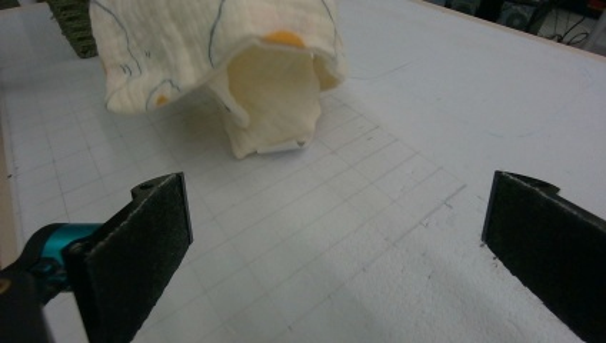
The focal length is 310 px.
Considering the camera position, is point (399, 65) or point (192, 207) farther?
point (399, 65)

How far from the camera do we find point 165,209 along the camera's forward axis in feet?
0.27

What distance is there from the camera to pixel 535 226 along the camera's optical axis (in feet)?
0.21

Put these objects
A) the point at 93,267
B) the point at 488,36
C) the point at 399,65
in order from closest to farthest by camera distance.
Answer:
the point at 93,267 → the point at 399,65 → the point at 488,36

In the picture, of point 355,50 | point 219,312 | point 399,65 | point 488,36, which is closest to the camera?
point 219,312

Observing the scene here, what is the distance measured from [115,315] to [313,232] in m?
0.12

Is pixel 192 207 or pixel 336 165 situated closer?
pixel 192 207

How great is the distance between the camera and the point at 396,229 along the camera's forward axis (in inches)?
7.10

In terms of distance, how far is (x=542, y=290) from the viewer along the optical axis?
2.50 inches

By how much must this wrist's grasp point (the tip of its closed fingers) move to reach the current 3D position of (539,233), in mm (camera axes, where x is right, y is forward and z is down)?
(40, -49, 6)

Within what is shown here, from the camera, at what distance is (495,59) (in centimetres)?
32.7

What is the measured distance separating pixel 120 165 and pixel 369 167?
17.6cm

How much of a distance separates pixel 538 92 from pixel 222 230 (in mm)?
300

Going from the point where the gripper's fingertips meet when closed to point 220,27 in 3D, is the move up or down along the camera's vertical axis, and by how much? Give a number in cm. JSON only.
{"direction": "up", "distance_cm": 7.4}

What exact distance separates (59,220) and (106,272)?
0.17 meters

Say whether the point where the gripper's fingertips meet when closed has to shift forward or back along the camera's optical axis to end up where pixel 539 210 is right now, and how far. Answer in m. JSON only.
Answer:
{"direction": "back", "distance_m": 0.050}

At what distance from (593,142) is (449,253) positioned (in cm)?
16.6

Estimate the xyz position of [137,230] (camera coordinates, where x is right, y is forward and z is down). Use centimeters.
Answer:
(-3.8, 7.0, 1.4)

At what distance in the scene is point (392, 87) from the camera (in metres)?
0.29

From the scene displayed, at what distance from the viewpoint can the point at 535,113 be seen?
25.8cm

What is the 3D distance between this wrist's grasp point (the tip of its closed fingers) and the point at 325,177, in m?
0.10

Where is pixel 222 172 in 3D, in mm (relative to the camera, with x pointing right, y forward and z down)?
(-55, 214, 1)

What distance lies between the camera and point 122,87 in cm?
17.8

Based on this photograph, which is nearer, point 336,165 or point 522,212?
point 522,212

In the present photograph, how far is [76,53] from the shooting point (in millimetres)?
339

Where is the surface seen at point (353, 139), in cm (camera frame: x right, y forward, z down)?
(3.9, 23.8, -2.4)

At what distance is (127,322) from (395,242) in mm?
141
